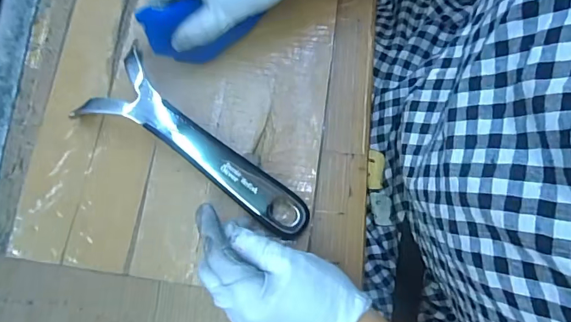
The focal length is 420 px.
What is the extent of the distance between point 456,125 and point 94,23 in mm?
323

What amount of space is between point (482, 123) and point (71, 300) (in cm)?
32.8

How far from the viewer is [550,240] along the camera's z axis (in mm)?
185

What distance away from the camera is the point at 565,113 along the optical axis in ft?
0.603

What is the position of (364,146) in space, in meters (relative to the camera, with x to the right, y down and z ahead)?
(0.069, -0.013, 0.367)

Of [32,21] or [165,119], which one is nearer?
[165,119]

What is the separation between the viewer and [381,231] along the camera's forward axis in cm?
42.0

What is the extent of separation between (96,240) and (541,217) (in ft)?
1.025

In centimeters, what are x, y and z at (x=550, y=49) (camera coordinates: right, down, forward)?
(12.2, -5.1, 19.6)

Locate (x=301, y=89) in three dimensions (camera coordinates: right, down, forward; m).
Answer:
(0.014, -0.063, 0.369)

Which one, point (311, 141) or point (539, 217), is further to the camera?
point (311, 141)

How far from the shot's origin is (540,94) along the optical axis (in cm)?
19.5

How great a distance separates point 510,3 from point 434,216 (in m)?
0.125

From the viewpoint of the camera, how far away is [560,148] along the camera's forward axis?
0.613ft

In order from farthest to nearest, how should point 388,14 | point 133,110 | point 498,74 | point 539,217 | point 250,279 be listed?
point 388,14, point 133,110, point 250,279, point 498,74, point 539,217

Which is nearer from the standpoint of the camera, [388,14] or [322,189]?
[322,189]

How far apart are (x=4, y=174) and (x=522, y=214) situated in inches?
15.23

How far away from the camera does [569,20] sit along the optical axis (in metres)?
0.191

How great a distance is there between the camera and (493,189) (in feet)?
0.699

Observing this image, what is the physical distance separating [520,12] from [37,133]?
0.367 meters

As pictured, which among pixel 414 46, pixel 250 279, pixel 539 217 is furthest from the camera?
pixel 414 46

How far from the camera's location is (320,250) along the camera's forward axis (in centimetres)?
35.1

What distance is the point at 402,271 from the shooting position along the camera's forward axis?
41.8 cm
